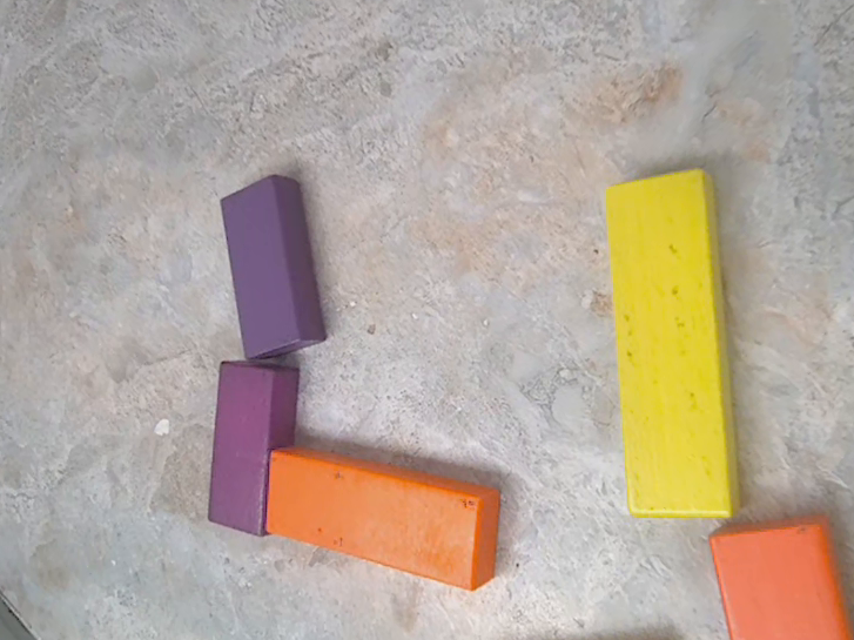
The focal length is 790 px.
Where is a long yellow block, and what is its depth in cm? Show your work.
Location: (677, 423)
Opposite edges: (618, 350), (724, 342)
Apparent size = sqrt((724 - 618)**2 + (350 - 342)**2) = 106 px
True size ~ 2.9 cm
Depth = focal length * true size / apparent size = 790 * 2.9 / 106 = 21.6 cm
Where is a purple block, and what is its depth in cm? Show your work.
Location: (270, 251)
Opposite edges: (257, 182), (286, 352)
Apparent size = sqrt((286 - 257)**2 + (352 - 182)**2) = 172 px
True size ~ 6.3 cm
Depth = focal length * true size / apparent size = 790 * 6.3 / 172 = 28.9 cm
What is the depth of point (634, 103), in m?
0.248
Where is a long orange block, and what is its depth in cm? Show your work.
Location: (388, 516)
Opposite edges: (373, 561), (392, 467)
Apparent size = sqrt((392 - 373)**2 + (561 - 467)**2) = 96 px
True size ~ 3.1 cm
Depth = focal length * true size / apparent size = 790 * 3.1 / 96 = 25.5 cm
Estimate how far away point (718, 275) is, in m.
0.227
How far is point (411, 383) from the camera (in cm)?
28.7
